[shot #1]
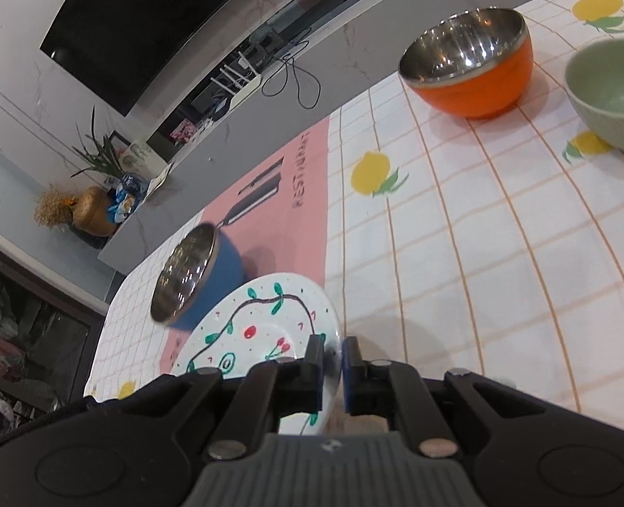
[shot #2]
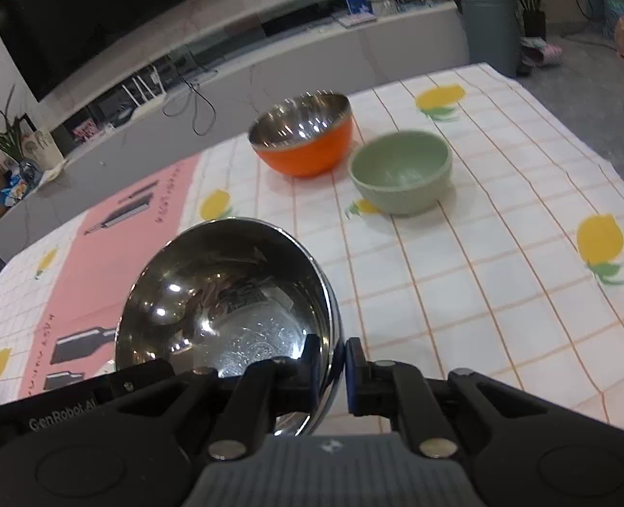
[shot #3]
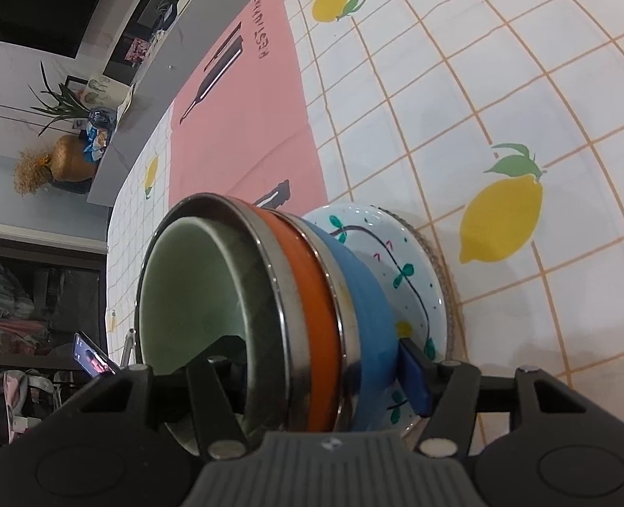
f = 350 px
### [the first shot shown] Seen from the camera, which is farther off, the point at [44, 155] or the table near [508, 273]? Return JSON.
{"estimate": "point at [44, 155]"}

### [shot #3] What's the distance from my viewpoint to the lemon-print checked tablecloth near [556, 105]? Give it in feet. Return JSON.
{"estimate_ft": 0.5}

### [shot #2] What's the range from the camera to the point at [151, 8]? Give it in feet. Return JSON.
{"estimate_ft": 4.0}

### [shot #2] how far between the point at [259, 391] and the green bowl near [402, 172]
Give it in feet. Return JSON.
{"estimate_ft": 1.0}

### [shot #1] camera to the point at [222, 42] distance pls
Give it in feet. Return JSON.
{"estimate_ft": 4.8}

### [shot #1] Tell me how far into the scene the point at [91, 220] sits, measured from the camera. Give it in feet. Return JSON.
{"estimate_ft": 6.6}

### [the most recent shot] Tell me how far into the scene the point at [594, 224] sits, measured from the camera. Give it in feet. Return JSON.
{"estimate_ft": 0.4}

